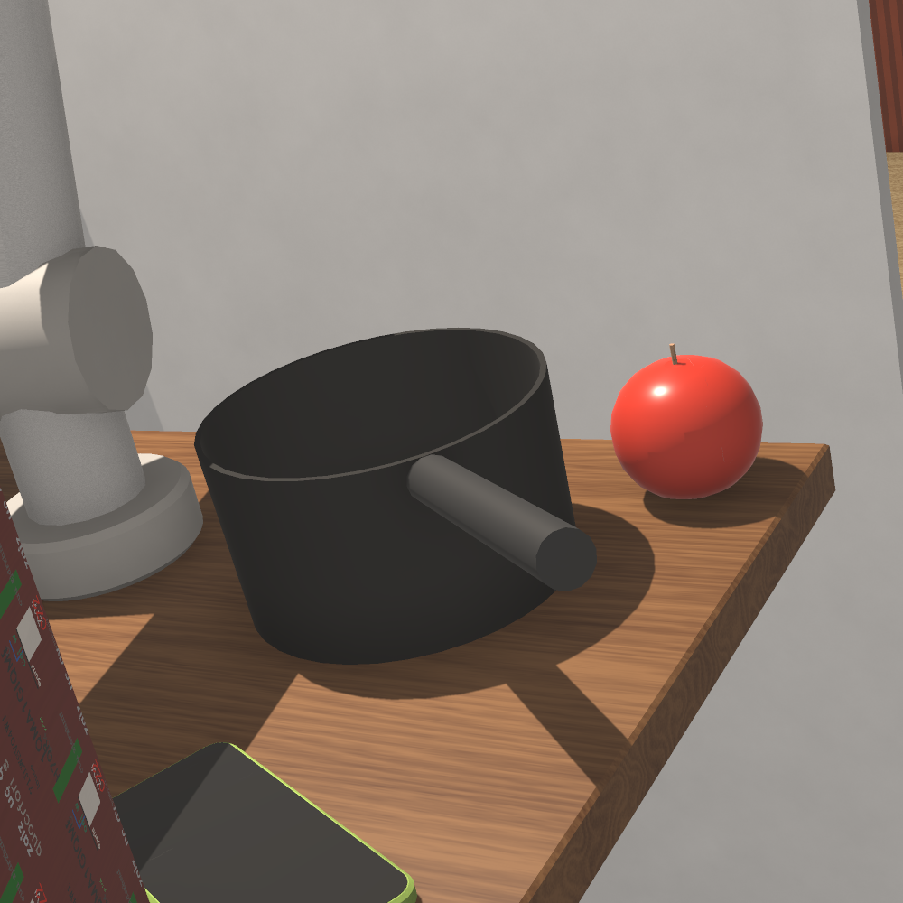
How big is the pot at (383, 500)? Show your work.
Actual size ≈ 16.1 cm
Opposite edges: (228, 545), (561, 449)
Size in the image = sqrt((561 - 228)^2 + (545 - 449)^2) = 347 px
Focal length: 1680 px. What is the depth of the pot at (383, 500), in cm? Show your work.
Depth = focal length * actual size / size in the image = 1680 * 16.1 / 347 = 77.9 cm
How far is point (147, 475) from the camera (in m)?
0.928
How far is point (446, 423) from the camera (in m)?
0.881
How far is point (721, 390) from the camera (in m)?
0.805
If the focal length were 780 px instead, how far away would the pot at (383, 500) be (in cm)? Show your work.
Depth = focal length * actual size / size in the image = 780 * 16.1 / 347 = 36.2 cm
